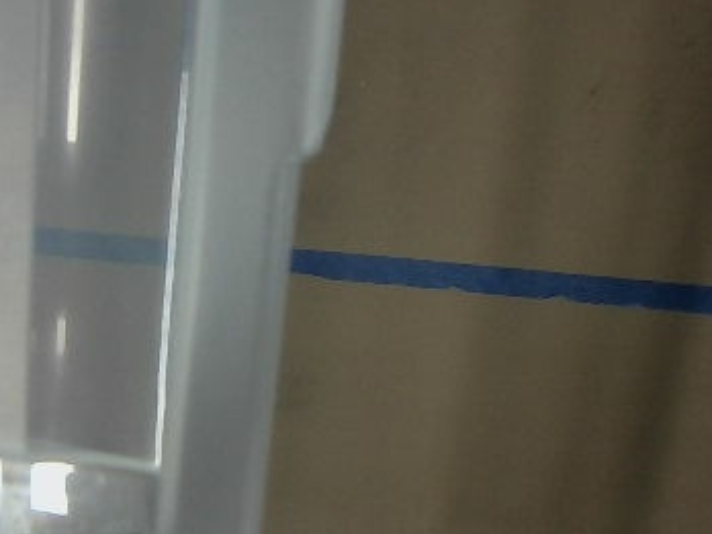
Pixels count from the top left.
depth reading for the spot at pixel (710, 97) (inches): 12
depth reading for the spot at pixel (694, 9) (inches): 11
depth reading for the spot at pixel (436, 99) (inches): 12
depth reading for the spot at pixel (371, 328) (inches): 13
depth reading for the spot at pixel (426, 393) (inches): 13
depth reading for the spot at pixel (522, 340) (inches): 13
